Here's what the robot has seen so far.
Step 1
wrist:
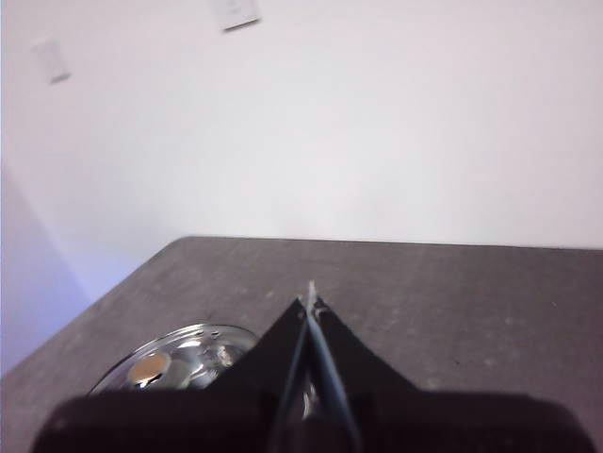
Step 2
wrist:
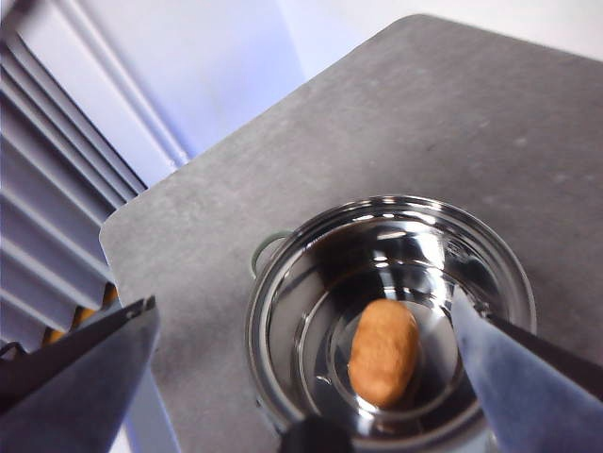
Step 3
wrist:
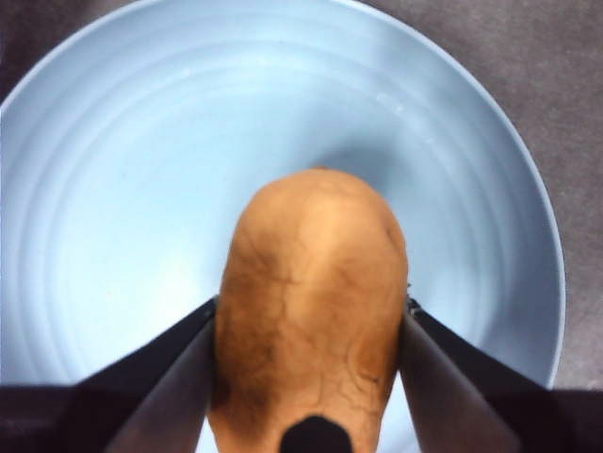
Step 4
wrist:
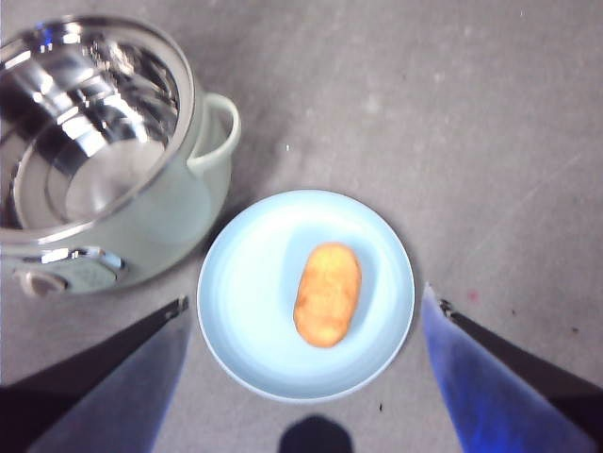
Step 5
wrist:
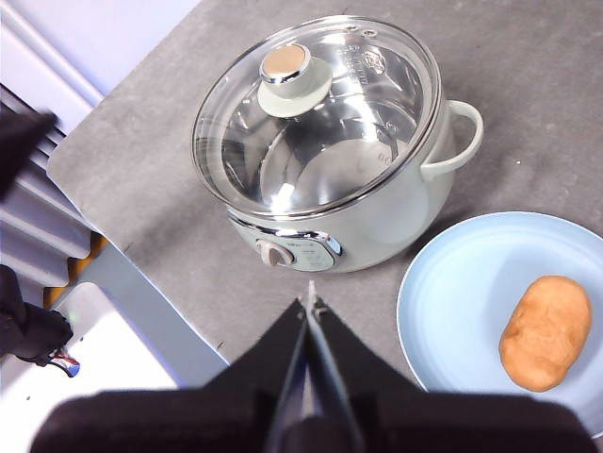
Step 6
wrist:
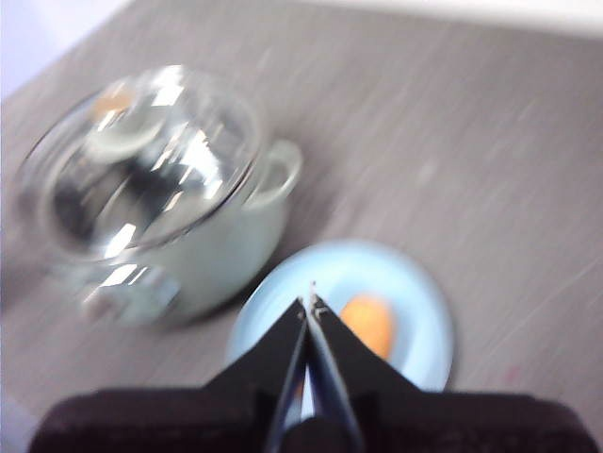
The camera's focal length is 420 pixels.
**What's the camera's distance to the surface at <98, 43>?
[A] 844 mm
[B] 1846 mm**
A

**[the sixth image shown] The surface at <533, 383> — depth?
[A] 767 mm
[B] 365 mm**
B

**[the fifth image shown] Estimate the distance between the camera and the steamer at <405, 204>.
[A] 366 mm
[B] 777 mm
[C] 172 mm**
A

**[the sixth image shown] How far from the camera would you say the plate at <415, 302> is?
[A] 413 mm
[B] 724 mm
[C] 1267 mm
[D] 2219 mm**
A

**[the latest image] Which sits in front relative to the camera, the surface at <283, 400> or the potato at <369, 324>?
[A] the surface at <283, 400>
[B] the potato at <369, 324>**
A

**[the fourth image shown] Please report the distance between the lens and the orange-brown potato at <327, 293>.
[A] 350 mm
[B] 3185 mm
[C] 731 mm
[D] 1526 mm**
A

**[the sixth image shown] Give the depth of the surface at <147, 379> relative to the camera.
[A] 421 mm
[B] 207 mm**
A

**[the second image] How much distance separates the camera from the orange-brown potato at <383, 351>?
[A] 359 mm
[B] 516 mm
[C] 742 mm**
A

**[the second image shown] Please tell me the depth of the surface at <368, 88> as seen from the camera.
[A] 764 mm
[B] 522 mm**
A

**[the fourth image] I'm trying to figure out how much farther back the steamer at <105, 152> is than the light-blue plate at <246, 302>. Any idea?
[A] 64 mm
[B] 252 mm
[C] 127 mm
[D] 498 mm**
A

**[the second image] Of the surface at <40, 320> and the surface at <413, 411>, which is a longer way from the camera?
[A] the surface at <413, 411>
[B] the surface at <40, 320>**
B

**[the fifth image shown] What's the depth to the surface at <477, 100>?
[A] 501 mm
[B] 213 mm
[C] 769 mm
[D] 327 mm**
A

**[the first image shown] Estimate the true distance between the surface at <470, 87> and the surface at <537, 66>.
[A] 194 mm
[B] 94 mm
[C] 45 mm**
B

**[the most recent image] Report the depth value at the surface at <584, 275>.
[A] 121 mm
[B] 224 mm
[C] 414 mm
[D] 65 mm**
C

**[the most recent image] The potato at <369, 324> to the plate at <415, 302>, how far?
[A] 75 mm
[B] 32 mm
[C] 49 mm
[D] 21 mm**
A

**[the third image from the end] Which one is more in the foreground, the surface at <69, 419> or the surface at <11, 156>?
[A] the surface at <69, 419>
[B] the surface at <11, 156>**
A

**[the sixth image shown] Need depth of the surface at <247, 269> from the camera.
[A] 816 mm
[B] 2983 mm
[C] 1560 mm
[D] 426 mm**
D

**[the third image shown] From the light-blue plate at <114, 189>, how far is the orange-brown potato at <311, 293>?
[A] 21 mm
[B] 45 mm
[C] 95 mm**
C

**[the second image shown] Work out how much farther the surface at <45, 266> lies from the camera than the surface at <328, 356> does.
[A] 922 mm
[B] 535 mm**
A

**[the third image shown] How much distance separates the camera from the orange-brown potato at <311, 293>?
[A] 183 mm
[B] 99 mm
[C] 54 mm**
B

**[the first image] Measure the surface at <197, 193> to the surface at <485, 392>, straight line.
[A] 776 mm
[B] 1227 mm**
A

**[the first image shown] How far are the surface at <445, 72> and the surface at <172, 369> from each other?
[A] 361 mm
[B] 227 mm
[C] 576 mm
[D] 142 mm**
C

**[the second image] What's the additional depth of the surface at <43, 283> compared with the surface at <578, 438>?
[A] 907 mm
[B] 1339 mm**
B

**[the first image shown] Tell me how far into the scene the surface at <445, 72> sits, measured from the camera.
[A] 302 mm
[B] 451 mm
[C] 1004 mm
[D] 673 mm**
D

